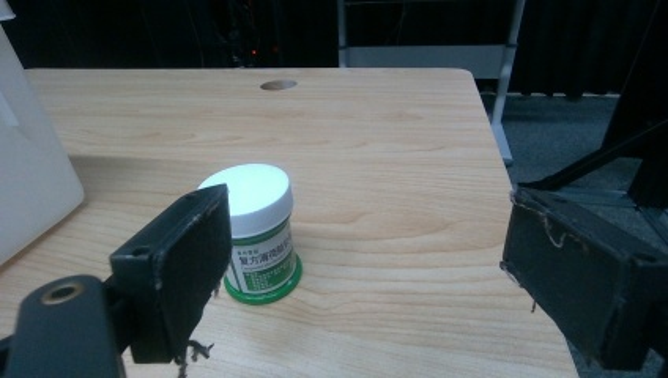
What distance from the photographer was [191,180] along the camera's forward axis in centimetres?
26.2

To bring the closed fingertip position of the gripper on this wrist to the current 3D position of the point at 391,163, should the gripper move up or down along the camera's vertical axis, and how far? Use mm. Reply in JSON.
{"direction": "up", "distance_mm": 27}

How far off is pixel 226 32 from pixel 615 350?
207.1 cm

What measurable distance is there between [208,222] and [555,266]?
0.264 ft

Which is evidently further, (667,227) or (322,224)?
(667,227)

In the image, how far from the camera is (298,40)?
77.27 inches

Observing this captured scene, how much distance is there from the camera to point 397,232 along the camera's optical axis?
0.655 ft

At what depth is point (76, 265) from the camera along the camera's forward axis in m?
0.191

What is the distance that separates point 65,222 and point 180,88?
0.290 m

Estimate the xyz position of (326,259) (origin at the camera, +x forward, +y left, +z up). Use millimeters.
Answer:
(185, 3, -38)

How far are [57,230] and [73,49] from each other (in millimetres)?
2177

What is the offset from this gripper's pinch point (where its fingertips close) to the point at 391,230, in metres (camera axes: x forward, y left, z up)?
(0.088, -0.025, -0.018)

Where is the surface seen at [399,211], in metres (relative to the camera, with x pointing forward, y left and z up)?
(0.216, -0.041, -0.015)

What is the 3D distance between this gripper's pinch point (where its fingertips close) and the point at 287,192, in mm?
44

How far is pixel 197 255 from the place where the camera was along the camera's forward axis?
7.6 cm

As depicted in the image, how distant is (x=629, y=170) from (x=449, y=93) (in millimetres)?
1492

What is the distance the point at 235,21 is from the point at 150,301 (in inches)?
79.99

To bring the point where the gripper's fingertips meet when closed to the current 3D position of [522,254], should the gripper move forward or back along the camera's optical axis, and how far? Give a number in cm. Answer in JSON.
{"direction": "back", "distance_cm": 2.5}

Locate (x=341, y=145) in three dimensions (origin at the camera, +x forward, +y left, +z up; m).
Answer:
(0.297, -0.007, 0.037)

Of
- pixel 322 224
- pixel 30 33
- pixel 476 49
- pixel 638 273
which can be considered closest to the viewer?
pixel 638 273

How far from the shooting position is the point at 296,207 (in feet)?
0.741

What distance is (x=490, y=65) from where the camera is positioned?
1.451 m

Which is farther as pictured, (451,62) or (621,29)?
(621,29)

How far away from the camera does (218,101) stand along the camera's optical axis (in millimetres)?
412

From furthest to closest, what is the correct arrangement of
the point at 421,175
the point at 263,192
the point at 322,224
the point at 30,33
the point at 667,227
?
the point at 30,33, the point at 667,227, the point at 421,175, the point at 322,224, the point at 263,192

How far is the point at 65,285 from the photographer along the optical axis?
0.190 feet
